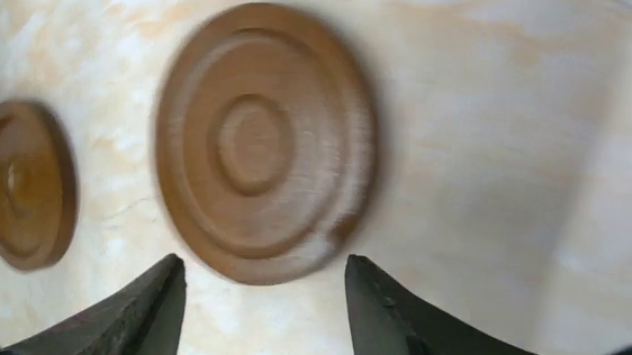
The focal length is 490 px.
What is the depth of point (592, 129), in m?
0.13
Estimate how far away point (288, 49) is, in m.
0.18
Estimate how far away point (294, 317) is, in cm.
19.5
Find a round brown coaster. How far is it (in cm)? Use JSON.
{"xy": [24, 161], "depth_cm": 30.1}
